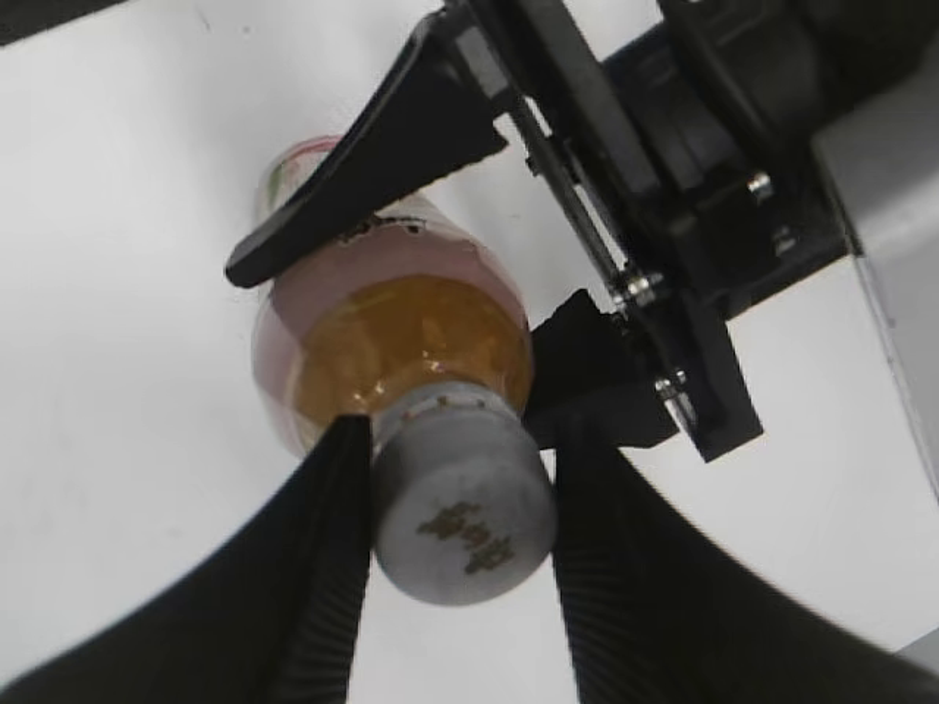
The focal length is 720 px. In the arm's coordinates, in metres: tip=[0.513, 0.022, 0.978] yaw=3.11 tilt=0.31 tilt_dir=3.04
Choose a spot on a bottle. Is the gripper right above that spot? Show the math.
Bottle: pixel (389, 330)
Spot straight below the gripper: (466, 475)
Gap right in the image ≈ -0.005 m
Gap up in the image ≈ 0.015 m
Image right, in the arm's axes = (cos(yaw), sin(yaw)) = (cos(3.11), sin(3.11)) = (-1.000, 0.032)
Image up, in the arm's axes = (-sin(yaw), cos(yaw)) = (-0.032, -1.000)
Move = gap right * image right + gap up * image up = -0.005 * (-1.000, 0.032) + 0.015 * (-0.032, -1.000) = (0.005, -0.015) m
Goal = tip + move = (0.513, 0.022) + (0.005, -0.015) = (0.518, 0.007) m
Distance to move = sqrt(0.005^2 + (-0.015)^2) = 0.016 m
Lined up (within 0.02 m)? 0.016 < 0.02, so yes
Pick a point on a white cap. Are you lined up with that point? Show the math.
White cap: pixel (465, 514)
Spot straight below the gripper: (466, 475)
Gap right in the image ≈ -0.004 m
Gap up in the image ≈ 0.004 m
Image right, in the arm's axes = (cos(yaw), sin(yaw)) = (cos(3.11), sin(3.11)) = (-1.000, 0.032)
Image up, in the arm's axes = (-sin(yaw), cos(yaw)) = (-0.032, -1.000)
Move = gap right * image right + gap up * image up = -0.004 * (-1.000, 0.032) + 0.004 * (-0.032, -1.000) = (0.004, -0.004) m
Goal = tip + move = (0.513, 0.022) + (0.004, -0.004) = (0.517, 0.018) m
Distance to move = sqrt(0.004^2 + (-0.004)^2) = 0.006 m
Lined up (within 0.02 m)? 0.006 < 0.02, so yes
